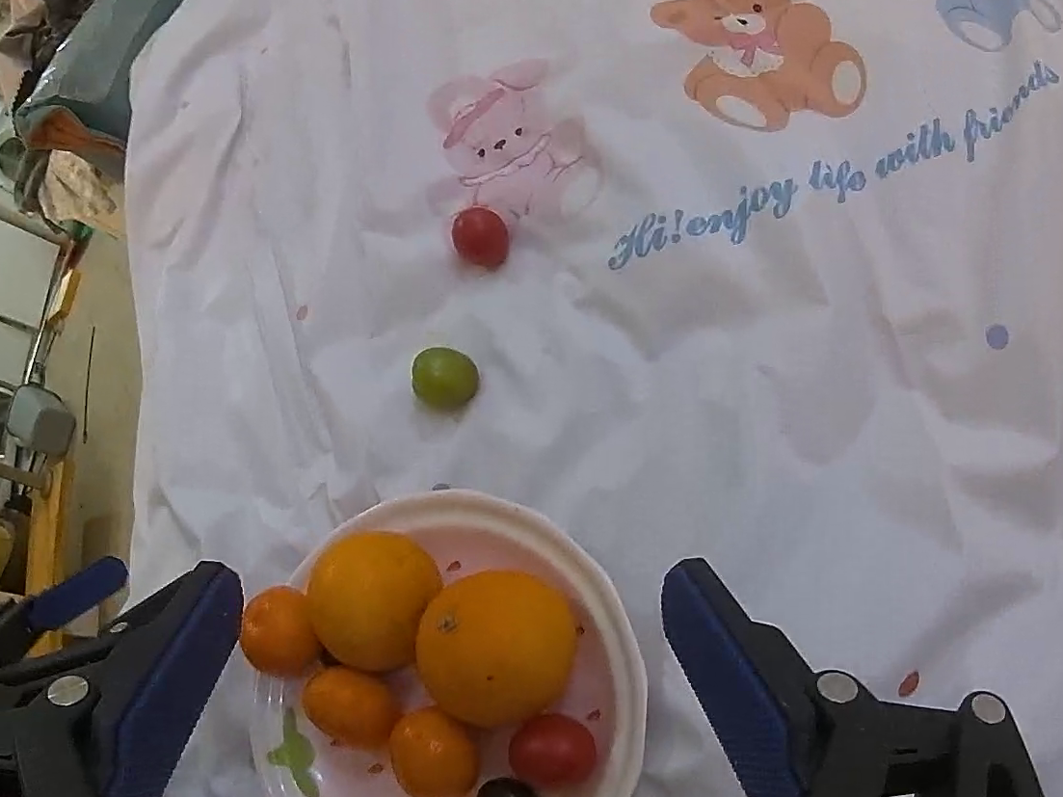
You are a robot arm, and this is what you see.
Swinging the camera left or right would put the white cloth seen at [813, 441] farther from the centre of view. Which is it?
1. right
2. left
-> 2
Between saying the white cloth seen at [813, 441] is on the photo's right and saying it is on the photo's left, which is accurate, the second or the first?
1. the first
2. the second
-> 1
In pixel coordinates where y counts downward from the top row, which of the red fruit seen at [481, 236] or the green fruit seen at [444, 376] has the smaller y value?
1. the red fruit
2. the green fruit
-> 1
